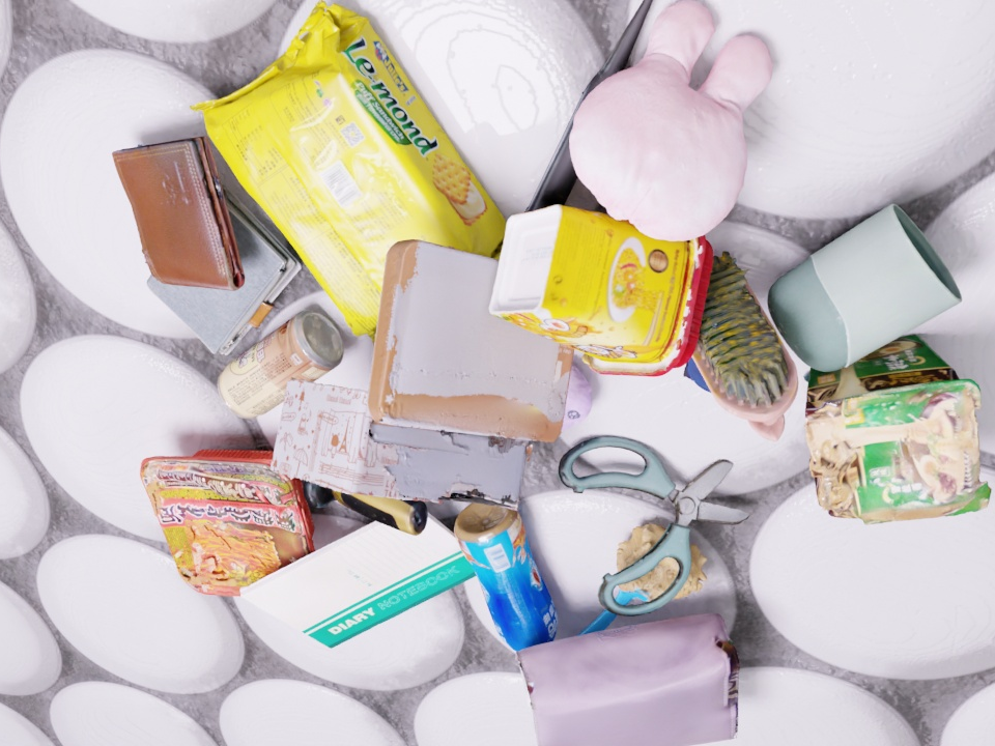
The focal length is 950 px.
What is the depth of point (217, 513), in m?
0.932
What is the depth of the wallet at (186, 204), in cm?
77.5
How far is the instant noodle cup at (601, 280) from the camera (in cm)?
68.2
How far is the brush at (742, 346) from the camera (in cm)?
69.1
